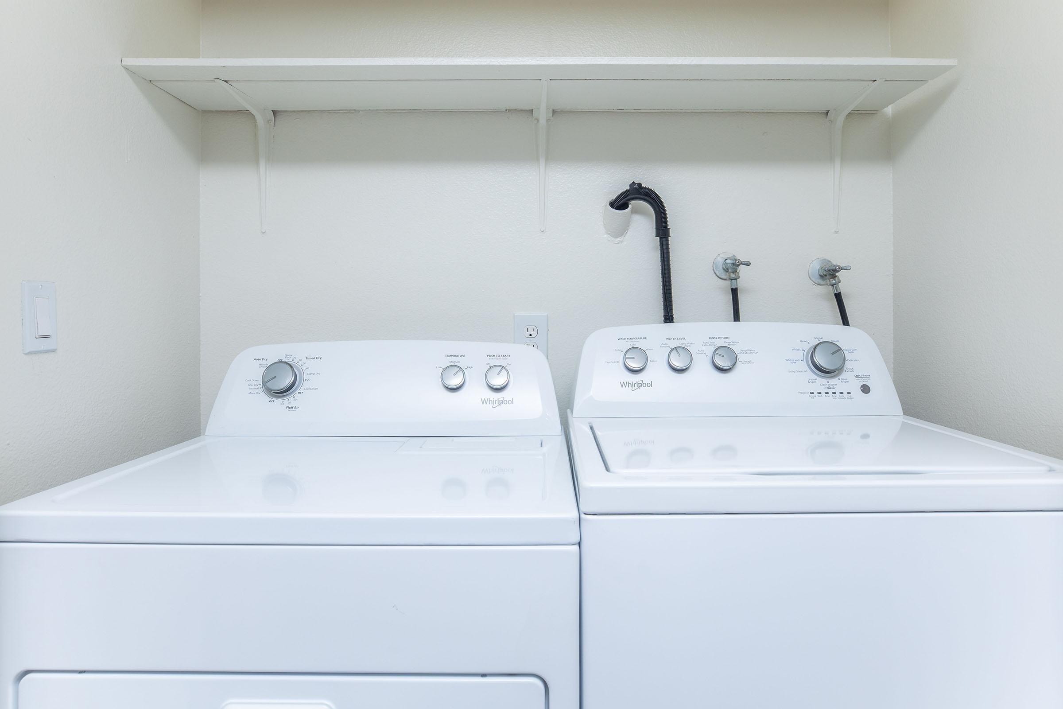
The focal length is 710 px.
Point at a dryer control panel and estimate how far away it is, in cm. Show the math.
Location: (388, 389)
Edge pixels: (219, 392), (551, 389)
Size in pixels = √((551 − 219)² + (392 − 389)²) = 332 px
True size ≈ 63.1 cm
Distance = focal length × true size ÷ size in pixels = 710 × 63.1 ÷ 332 = 134.9 cm
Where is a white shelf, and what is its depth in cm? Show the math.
Location: (543, 88)
Edge pixels: (129, 69), (952, 63)
Size in pixels = √((952 − 129)² + (69 − 63)²) = 823 px
True size ≈ 165.9 cm
Distance = focal length × true size ÷ size in pixels = 710 × 165.9 ÷ 823 = 143.1 cm
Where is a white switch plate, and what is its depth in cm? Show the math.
Location: (33, 316)
Edge pixels: (38, 281), (38, 351)
Size in pixels = 351 − 281 = 70 px
True size ≈ 11.1 cm
Distance = focal length × true size ÷ size in pixels = 710 × 11.1 ÷ 70 = 112.6 cm
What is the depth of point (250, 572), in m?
0.870
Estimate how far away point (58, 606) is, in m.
0.870
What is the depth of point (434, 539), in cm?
87.2
